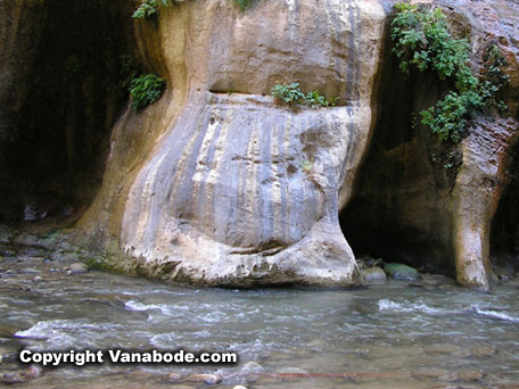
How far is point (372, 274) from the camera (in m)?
7.86
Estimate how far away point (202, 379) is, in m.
3.68
